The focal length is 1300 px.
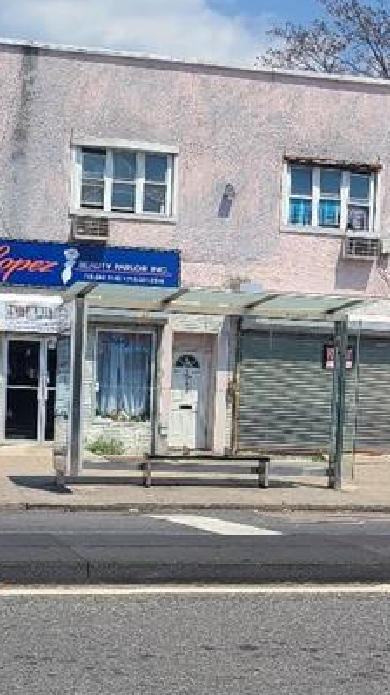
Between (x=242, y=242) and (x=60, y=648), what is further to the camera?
(x=242, y=242)

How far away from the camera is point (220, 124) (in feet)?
82.9

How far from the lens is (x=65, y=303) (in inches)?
750

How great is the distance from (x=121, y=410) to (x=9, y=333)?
2515mm

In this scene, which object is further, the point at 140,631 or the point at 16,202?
the point at 16,202

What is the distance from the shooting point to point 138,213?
978 inches

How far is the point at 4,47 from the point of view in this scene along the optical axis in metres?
24.3

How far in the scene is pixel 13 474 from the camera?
20.3 meters

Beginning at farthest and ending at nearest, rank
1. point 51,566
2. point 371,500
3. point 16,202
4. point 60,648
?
point 16,202, point 371,500, point 51,566, point 60,648

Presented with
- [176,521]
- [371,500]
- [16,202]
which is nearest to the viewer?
[176,521]

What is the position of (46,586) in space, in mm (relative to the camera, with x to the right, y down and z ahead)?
(-1072, 1713, 9281)

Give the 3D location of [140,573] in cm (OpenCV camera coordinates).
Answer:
(-41, 167, 955)

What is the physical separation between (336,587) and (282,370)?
52.4 ft

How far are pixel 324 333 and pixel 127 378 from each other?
13.3 feet

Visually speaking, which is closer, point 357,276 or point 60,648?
point 60,648

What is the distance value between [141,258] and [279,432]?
4.30 m

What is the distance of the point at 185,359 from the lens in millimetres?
25479

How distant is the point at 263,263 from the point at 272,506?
9.11 m

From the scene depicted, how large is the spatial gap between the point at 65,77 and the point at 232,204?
153 inches

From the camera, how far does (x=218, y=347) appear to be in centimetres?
2536

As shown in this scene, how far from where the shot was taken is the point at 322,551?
34.8 ft

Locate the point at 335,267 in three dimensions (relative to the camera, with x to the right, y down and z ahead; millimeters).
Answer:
(2759, -1568, 25786)

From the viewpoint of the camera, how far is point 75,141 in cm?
2455
